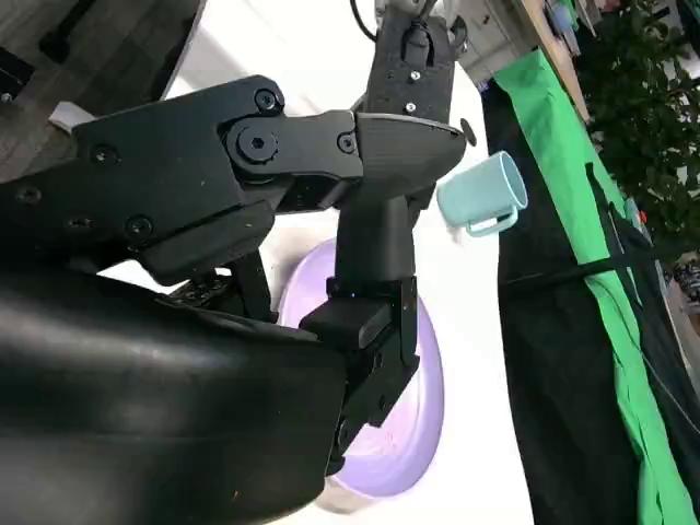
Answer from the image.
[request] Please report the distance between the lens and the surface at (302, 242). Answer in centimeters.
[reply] Looks like 31.9 centimeters.
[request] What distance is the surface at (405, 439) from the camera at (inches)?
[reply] Around 12.7 inches.
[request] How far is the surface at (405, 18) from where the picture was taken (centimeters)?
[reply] 28.2 centimeters, roughly.
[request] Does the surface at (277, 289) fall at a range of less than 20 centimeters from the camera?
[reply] no
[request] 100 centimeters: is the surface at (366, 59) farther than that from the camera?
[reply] no
